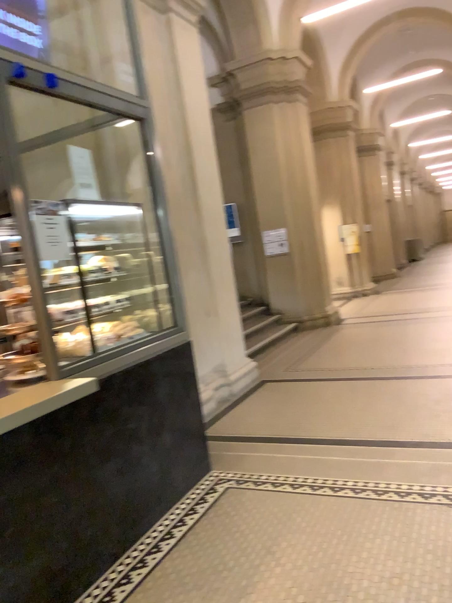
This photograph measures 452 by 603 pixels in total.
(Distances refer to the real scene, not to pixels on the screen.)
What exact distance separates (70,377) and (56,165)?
2237 millimetres

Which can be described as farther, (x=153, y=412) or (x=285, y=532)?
(x=153, y=412)

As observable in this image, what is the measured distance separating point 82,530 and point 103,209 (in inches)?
67.8

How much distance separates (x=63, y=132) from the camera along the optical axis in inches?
141

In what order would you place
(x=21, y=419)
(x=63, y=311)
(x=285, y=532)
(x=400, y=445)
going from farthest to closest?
(x=400, y=445) > (x=63, y=311) > (x=285, y=532) > (x=21, y=419)

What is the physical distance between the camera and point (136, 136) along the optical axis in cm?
421

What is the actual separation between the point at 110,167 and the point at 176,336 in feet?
5.56

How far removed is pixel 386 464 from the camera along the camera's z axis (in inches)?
124

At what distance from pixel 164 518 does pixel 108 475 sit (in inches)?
20.7

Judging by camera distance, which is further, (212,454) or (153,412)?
(212,454)

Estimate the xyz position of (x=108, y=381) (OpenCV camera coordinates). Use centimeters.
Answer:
(-63, 43, 266)

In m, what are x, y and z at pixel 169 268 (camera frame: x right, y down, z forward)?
(-0.39, -0.21, 3.44)

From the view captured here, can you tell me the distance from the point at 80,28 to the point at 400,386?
4101 mm

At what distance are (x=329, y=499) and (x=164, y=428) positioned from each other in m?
1.05

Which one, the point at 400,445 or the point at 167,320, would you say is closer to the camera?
the point at 400,445

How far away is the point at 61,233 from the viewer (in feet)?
8.43

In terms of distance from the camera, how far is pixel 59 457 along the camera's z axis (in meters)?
2.30

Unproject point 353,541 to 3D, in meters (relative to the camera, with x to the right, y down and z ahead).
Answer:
(0.61, 1.16, 2.41)

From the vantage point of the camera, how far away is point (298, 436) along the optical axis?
3.83 meters

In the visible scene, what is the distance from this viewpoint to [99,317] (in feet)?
10.6

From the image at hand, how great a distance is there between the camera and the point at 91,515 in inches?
96.9

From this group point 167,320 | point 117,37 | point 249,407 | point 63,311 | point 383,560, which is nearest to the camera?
point 383,560

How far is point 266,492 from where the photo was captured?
3.03 metres
